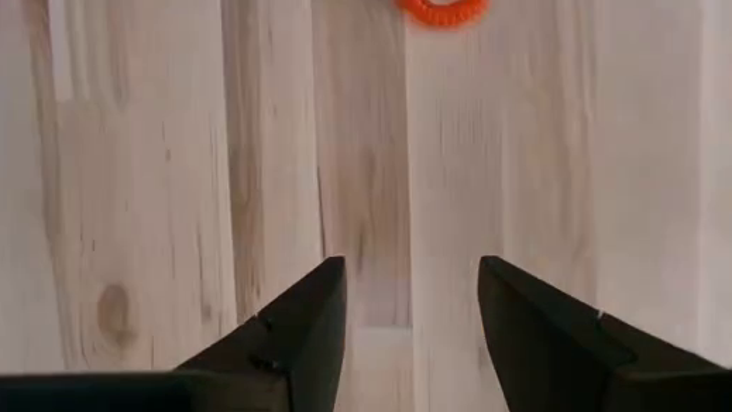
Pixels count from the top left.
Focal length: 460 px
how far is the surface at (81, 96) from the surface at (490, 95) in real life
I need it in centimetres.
Somewhere around 19.9 centimetres.
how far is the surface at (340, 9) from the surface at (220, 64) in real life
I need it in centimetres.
Somewhere around 6.3 centimetres.
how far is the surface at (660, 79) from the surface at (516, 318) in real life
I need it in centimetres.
Somewhere around 17.8 centimetres.
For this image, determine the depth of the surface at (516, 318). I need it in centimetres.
8.4 centimetres or so.
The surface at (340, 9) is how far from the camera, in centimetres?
21.3 centimetres or so.
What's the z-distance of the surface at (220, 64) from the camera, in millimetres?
Depth: 219 millimetres.
